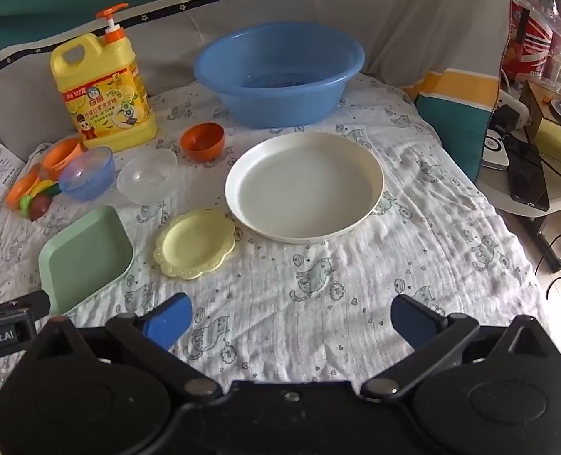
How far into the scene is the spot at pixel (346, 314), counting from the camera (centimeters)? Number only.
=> 26.8
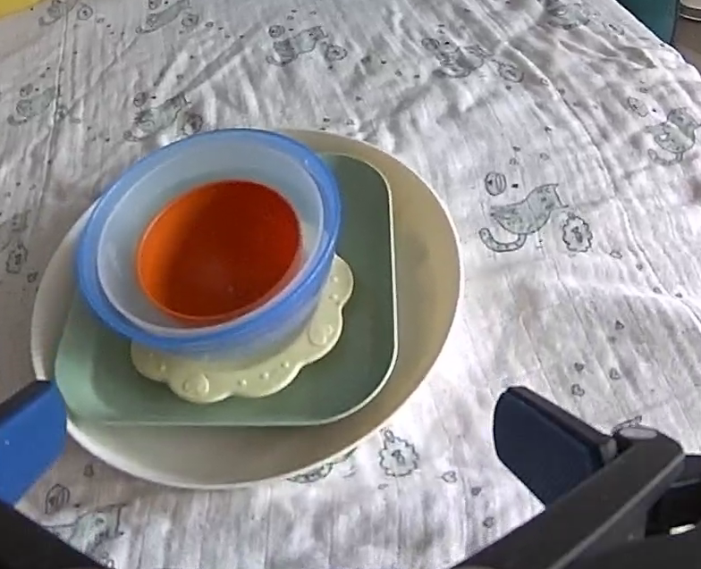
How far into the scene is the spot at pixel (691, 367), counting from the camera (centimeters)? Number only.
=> 24.3
